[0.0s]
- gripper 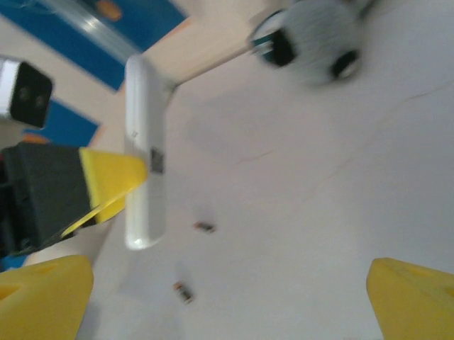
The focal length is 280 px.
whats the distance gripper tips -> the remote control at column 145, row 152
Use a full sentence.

The gap between the jaw tips and the remote control at column 145, row 152 is about 11.4 cm.

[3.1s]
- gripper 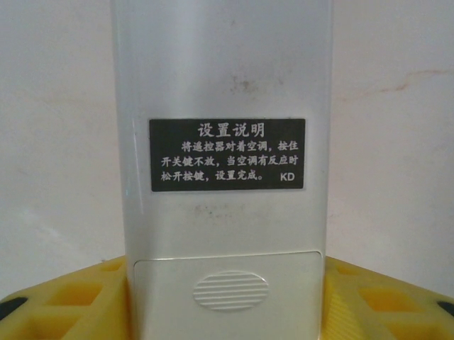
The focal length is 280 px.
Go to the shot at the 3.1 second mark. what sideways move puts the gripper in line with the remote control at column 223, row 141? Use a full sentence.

The arm's lateral step to align the jaws with the remote control at column 223, row 141 is 0.2 cm to the left.

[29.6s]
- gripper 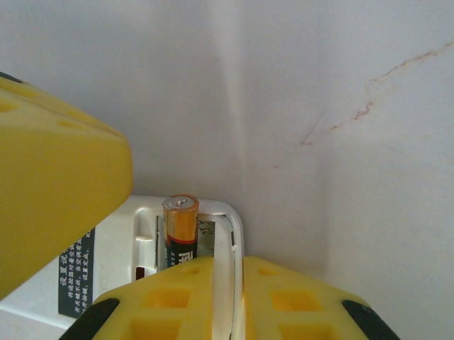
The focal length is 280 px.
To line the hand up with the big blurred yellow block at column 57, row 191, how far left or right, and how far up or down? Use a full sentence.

To center the big blurred yellow block at column 57, row 191 on the tool axis, the gripper moves 3.1 cm to the left and 4.7 cm up.

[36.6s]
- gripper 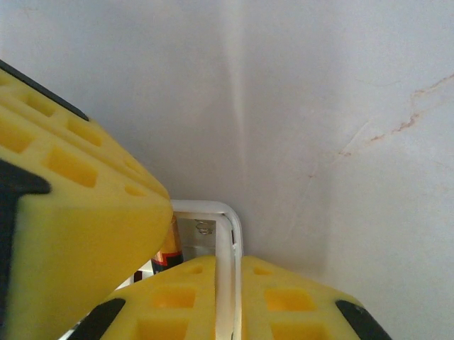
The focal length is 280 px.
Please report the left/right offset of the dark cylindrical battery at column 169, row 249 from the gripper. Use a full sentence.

The lateral offset of the dark cylindrical battery at column 169, row 249 from the gripper fingertips is 1.9 cm to the left.

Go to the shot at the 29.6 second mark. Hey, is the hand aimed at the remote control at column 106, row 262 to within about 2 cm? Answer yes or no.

No.

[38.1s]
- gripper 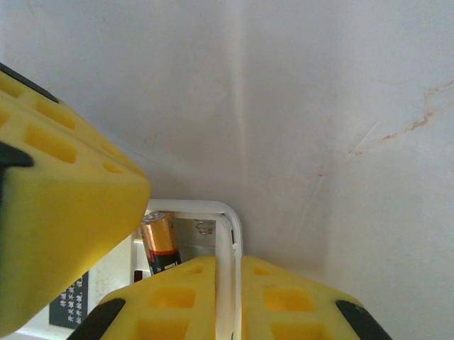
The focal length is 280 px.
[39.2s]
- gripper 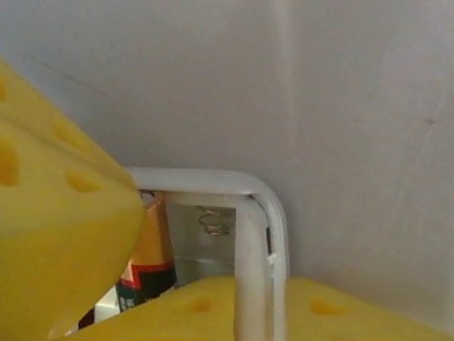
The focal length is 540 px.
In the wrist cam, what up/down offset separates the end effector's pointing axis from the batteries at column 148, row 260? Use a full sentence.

Seen from the wrist camera, the batteries at column 148, row 260 sit off the gripper axis vertically, at 1.0 cm up.

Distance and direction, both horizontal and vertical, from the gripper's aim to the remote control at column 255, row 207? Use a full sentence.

Depth aside, aligning with the remote control at column 255, row 207 needs a move of 0.1 cm to the left and 1.7 cm up.

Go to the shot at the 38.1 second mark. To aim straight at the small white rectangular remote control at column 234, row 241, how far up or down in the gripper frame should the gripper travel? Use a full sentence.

Seen from the wrist camera, the small white rectangular remote control at column 234, row 241 sits off the gripper axis vertically, at 1.1 cm up.

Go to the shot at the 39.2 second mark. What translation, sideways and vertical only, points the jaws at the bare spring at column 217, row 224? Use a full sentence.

To aim the arm at the bare spring at column 217, row 224, jog it 0.8 cm to the left and 1.3 cm up.

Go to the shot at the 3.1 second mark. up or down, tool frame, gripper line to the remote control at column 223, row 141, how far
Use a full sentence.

In the gripper frame, the remote control at column 223, row 141's up/down displacement from the approach line is 4.8 cm up.

